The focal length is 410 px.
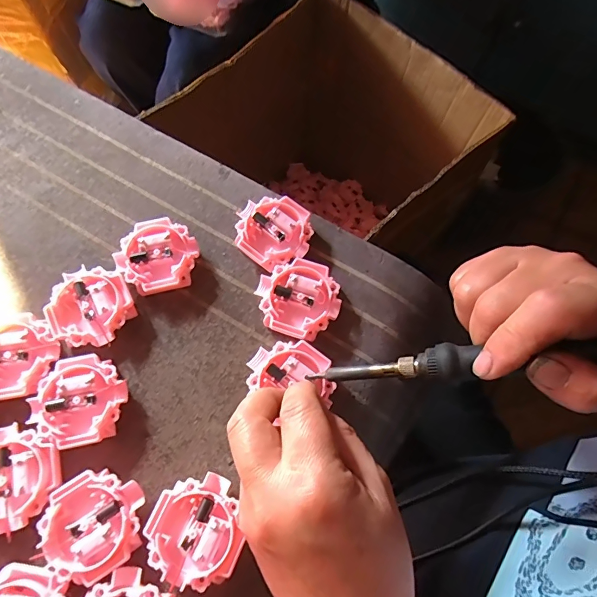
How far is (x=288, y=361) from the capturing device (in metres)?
0.26

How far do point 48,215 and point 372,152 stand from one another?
637mm

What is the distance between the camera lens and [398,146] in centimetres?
75.9

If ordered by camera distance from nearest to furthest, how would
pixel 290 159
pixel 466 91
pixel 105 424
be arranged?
1. pixel 105 424
2. pixel 466 91
3. pixel 290 159

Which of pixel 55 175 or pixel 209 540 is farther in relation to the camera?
pixel 55 175

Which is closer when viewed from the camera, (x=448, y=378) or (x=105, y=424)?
(x=448, y=378)

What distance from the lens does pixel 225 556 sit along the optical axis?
22.0 cm

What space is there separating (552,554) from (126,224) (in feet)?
1.18

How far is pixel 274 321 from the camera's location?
266mm

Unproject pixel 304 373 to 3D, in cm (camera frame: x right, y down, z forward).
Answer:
(0.4, 4.6, 25.3)

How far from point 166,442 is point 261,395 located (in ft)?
0.25

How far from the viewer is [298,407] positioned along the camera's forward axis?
0.20 metres

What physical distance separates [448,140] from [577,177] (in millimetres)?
738

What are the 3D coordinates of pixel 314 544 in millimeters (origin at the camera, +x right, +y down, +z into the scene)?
(7, 101, 169)

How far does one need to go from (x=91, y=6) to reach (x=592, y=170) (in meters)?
1.24

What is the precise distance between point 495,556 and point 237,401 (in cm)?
19.9

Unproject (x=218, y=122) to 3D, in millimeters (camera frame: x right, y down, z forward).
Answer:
(-173, -381, 892)

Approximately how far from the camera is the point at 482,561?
0.27m

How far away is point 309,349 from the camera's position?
0.26m

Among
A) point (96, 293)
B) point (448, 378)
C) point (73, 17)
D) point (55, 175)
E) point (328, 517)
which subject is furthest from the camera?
point (73, 17)

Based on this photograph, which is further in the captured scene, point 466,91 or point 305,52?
point 305,52

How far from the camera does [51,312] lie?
266 millimetres

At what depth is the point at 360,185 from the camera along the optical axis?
0.92m
